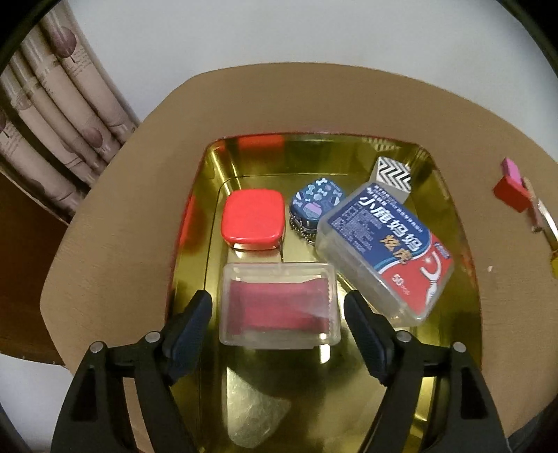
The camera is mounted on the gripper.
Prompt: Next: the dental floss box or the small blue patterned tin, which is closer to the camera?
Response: The dental floss box, by the look of it.

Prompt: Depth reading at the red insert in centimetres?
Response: Looks like 12.3 centimeters.

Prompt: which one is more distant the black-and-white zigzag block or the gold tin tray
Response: The black-and-white zigzag block is more distant.

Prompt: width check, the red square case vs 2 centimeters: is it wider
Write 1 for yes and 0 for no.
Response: 1

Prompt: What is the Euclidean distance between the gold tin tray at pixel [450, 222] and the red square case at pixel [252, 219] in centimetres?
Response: approx 14.6 centimeters

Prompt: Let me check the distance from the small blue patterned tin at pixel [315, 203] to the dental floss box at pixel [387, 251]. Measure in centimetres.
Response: Roughly 5.9 centimeters.

